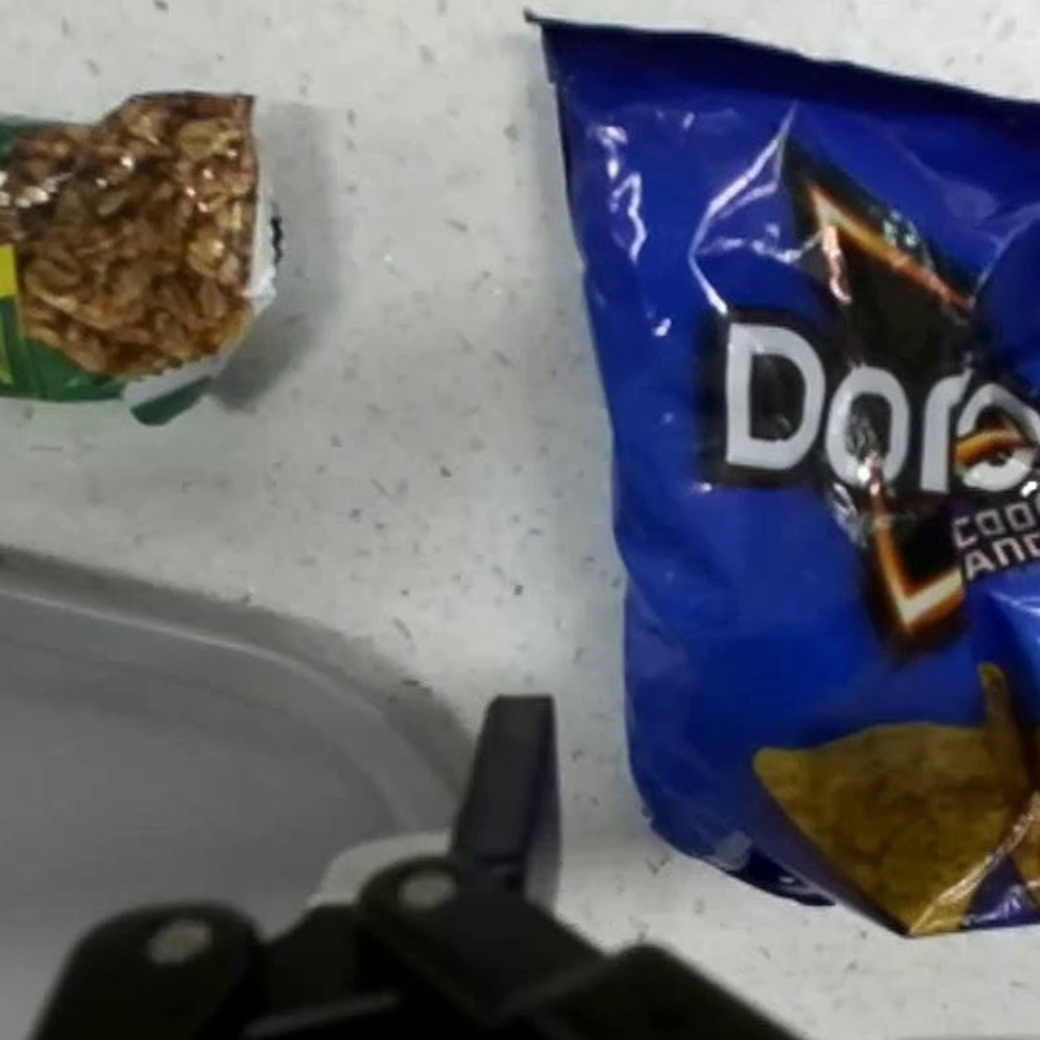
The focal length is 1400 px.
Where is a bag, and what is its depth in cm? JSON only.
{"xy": [960, 306], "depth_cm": 18.4}
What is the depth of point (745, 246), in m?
0.188
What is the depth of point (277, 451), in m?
0.246
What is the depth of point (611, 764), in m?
0.267
